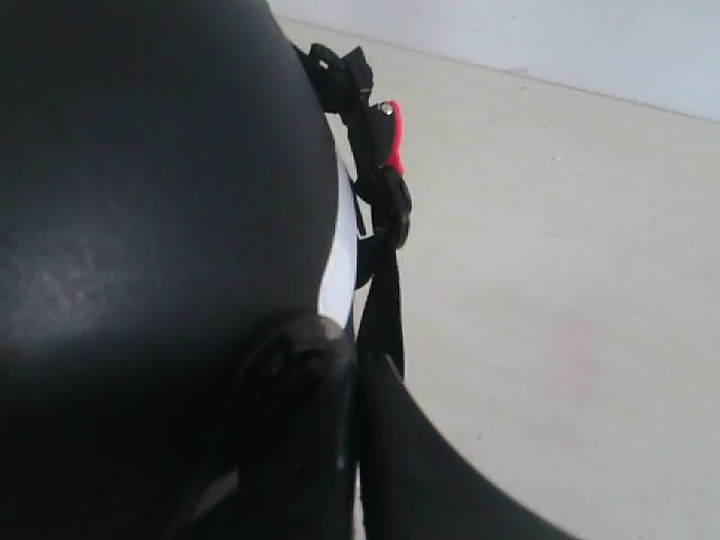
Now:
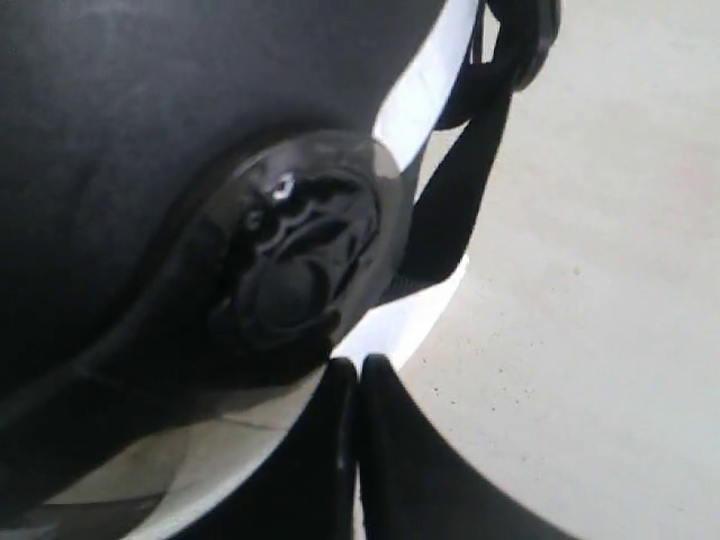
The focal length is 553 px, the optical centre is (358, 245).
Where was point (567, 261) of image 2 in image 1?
[472, 423]
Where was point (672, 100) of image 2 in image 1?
[548, 275]
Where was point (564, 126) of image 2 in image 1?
[462, 296]
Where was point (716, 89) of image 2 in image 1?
[583, 265]
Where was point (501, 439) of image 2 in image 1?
out of view
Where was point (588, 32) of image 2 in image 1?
[477, 214]
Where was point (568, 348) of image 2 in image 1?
hidden
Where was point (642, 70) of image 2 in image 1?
[523, 248]
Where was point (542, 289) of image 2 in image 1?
hidden
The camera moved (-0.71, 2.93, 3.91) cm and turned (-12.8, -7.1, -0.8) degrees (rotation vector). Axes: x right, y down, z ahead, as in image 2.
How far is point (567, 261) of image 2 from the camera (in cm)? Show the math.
Same point in image 1: (472, 423)
Lens distortion: small
With the camera's turn undone = (472, 423) rotated by (12.8, 7.1, 0.8) degrees = (537, 299)
Disparity in y = 299 - 261 = 38 px
Pixels from centre = 299 - 245 = 54 px
Depth = (focal length * move down - pixels from centre * move ahead) / disparity = (553 * 2.93 - 54 * 3.91) / 38 = (1620.29 - 211.14) / 38 = 1409.15 / 38 = 37.1 cm
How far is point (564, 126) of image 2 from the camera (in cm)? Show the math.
Same point in image 1: (462, 296)
Lens distortion: small
With the camera's turn undone = (462, 296) rotated by (12.8, 7.1, 0.8) degrees = (536, 173)
Disparity in y = 173 - 126 = 47 px
Pixels from centre = 173 - 245 = -72 px
Depth = (focal length * move down - pixels from centre * move ahead) / disparity = (553 * 2.93 - (-72) * 3.91) / 47 = (1620.29 - (-281.52)) / 47 = 1901.81 / 47 = 40.5 cm
